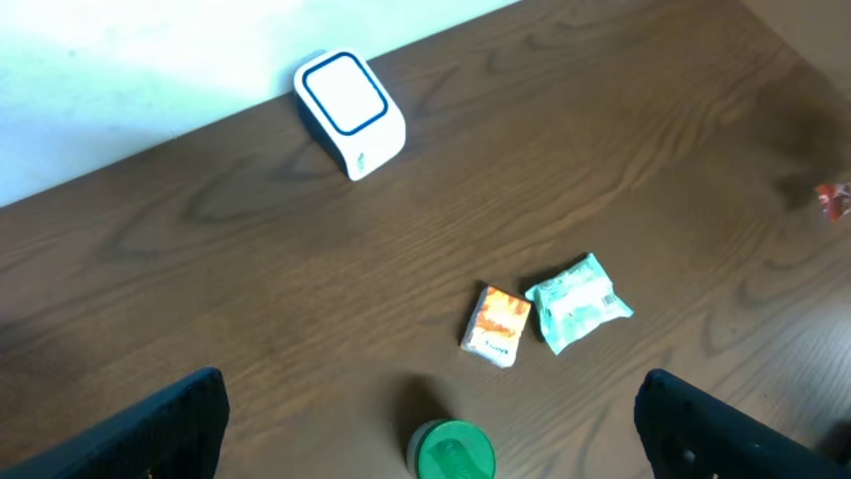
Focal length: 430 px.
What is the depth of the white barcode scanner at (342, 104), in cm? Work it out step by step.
True size ≈ 13.8 cm
Endpoints: (311, 61), (384, 162)
Size in pixels = √((384 - 311)² + (162 - 61)²) = 125 px
Distance from the camera = focal length · true size / size in pixels = 430 · 13.8 / 125 = 47.5 cm
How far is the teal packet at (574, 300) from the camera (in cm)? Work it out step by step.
True size ≈ 7.2 cm
Endpoints: (559, 274), (592, 331)
Size in pixels = √((592 - 559)² + (331 - 274)²) = 66 px
Distance from the camera = focal length · true size / size in pixels = 430 · 7.2 / 66 = 46.9 cm
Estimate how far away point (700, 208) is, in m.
0.601
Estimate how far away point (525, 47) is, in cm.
66.1
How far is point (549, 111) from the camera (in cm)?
62.1
